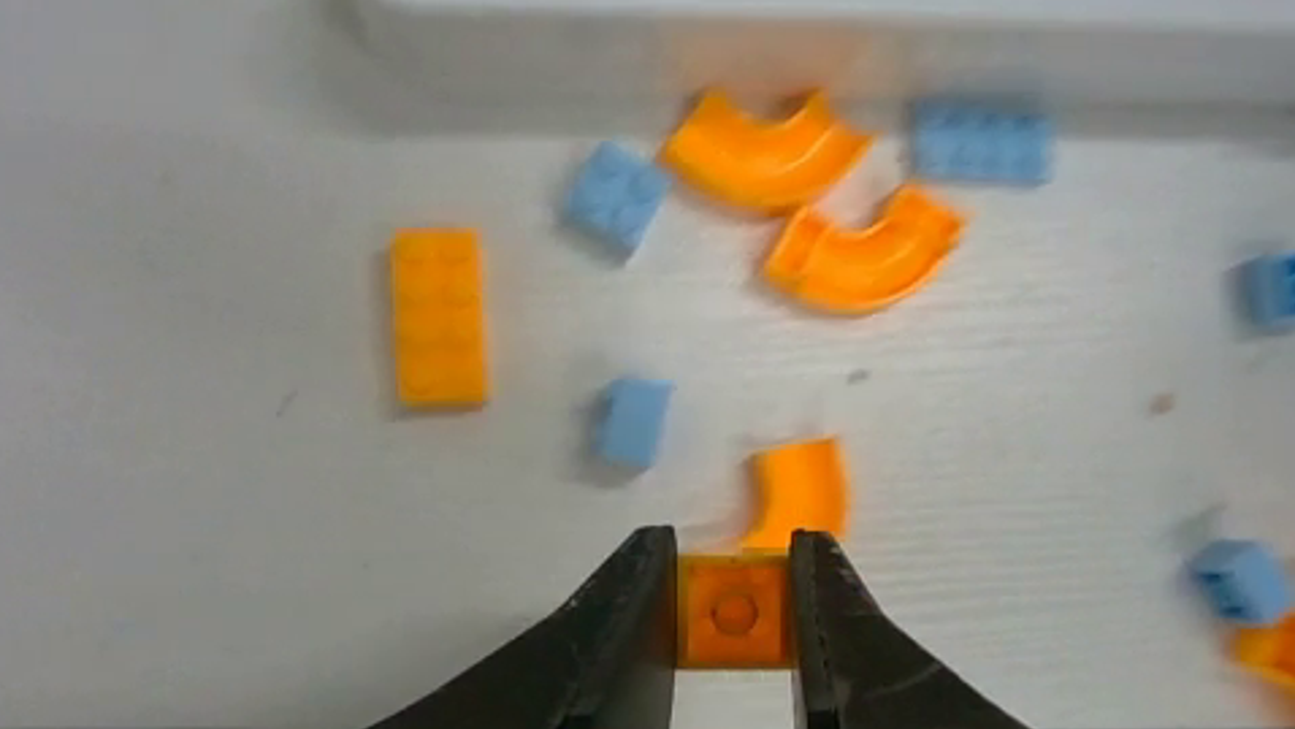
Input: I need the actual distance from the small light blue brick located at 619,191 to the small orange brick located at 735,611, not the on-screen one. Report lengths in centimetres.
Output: 9.9 centimetres
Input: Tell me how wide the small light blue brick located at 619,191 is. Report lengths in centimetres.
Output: 1.6 centimetres
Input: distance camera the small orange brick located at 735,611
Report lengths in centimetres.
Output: 13.5 centimetres
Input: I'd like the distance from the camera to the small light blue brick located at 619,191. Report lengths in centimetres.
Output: 20.1 centimetres
